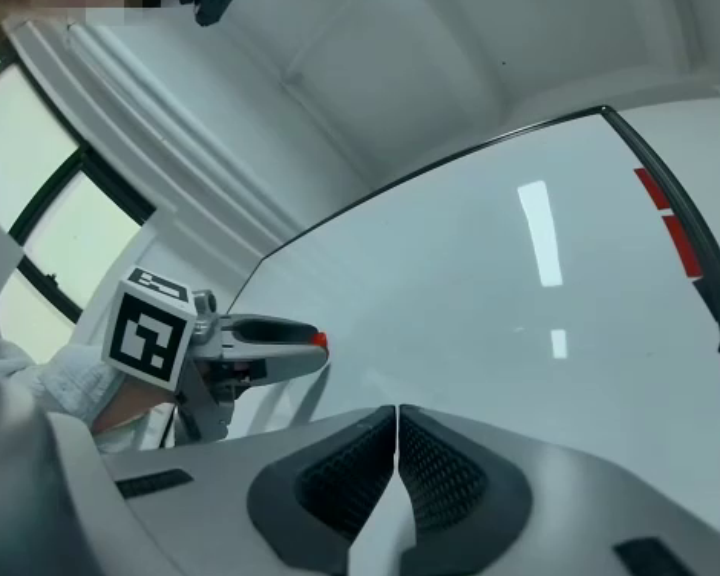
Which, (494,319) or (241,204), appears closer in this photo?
(494,319)

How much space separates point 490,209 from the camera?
0.200 meters

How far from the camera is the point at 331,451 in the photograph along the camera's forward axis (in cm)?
7.3

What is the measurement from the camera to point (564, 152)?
0.169 m

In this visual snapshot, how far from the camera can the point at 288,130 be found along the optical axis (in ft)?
5.507

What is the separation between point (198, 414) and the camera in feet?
0.548

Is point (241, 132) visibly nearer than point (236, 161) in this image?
No

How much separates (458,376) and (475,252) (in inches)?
4.27

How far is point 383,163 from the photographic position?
2072mm

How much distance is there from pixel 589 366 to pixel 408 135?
7.155 ft

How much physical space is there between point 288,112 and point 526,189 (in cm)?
216.8

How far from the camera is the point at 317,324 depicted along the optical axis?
296 mm

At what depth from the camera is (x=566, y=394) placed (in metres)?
0.081

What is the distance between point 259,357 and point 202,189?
5.698 ft

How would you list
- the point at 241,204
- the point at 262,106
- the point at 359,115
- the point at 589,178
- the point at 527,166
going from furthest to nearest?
1. the point at 359,115
2. the point at 262,106
3. the point at 241,204
4. the point at 527,166
5. the point at 589,178

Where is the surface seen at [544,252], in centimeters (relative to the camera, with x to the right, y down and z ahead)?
(13.1, -2.7, 13.4)

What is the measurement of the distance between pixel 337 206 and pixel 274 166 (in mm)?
593

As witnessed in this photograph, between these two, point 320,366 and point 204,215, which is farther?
point 204,215

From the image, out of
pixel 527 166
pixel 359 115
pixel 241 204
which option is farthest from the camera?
pixel 359 115

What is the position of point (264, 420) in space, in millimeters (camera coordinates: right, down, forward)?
(-118, 156, 252)

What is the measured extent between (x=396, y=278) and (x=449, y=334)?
3.92 inches

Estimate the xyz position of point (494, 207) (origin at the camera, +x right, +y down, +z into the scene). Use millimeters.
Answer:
(131, -81, 199)

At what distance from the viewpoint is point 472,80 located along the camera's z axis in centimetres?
115.3
